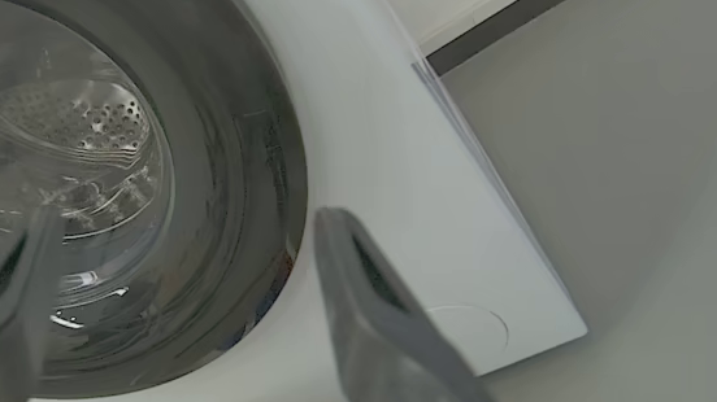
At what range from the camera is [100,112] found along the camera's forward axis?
48.9 cm

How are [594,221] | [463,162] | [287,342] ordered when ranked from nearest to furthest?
[463,162] < [287,342] < [594,221]

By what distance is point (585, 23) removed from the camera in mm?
1025

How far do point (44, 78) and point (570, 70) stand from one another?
2.420ft

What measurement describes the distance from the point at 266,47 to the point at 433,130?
0.15 metres

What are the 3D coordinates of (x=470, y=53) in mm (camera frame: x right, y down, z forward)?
(173, -239, 1115)

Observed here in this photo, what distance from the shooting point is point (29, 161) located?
508 millimetres

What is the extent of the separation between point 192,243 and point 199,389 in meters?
0.22

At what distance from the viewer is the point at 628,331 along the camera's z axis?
0.67 meters

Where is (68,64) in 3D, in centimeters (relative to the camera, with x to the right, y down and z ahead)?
(-21.8, -10.6, 45.3)

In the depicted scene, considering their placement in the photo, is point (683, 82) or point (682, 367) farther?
point (683, 82)

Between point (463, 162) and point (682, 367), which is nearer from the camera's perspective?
point (463, 162)

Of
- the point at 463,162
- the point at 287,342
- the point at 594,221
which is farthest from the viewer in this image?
the point at 594,221

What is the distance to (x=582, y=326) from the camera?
65.2 centimetres

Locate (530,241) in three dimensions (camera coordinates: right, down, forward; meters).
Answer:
(0.135, 0.033, 0.581)

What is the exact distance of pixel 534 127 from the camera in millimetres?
936

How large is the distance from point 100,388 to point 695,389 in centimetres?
50.8

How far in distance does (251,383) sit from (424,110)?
33.2cm

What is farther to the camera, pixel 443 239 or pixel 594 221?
pixel 594 221

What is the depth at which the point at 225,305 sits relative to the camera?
20.33 inches

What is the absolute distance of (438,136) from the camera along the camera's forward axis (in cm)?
50.0

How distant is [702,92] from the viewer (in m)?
0.82

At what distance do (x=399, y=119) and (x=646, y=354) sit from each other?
33.6 cm
